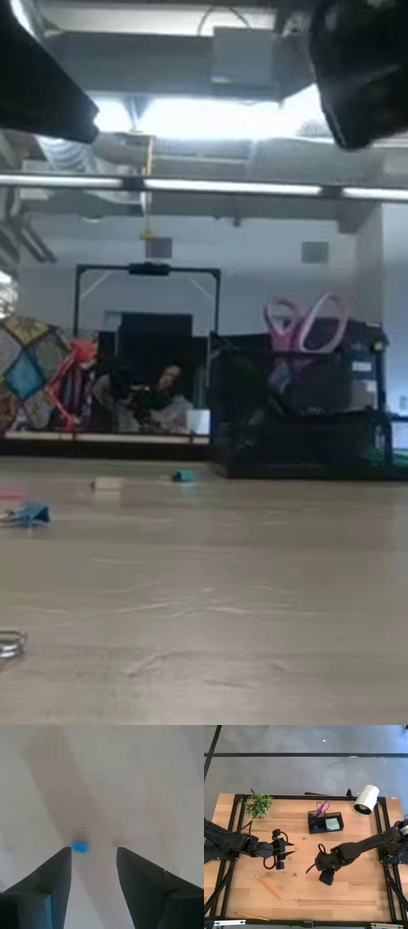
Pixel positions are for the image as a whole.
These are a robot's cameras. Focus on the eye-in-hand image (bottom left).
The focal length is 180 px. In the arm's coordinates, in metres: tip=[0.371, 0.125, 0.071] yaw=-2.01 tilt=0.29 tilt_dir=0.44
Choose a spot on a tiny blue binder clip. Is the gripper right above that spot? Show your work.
Tiny blue binder clip: pixel (80, 846)
Where the gripper would land: (107, 832)
Offset right in the image ≈ -0.028 m
Offset up in the image ≈ -0.016 m
Image right, in the arm's axes = (cos(yaw), sin(yaw)) = (cos(-2.01), sin(-2.01)) = (-0.425, -0.905)
Image up, in the arm's axes = (-sin(yaw), cos(yaw)) = (0.905, -0.425)
Move = offset right · image right + offset up · image up = -0.028 · (-0.425, -0.905) + (-0.016) · (0.905, -0.425) = (-0.003, 0.032) m
New position = tip + move = (0.371, 0.125) + (-0.003, 0.032) = (0.368, 0.157) m
Length of the move = √((-0.003)² + 0.032²) = 0.032 m
Lined up (within 0.02 m)? 0.032 ≥ 0.02, so no
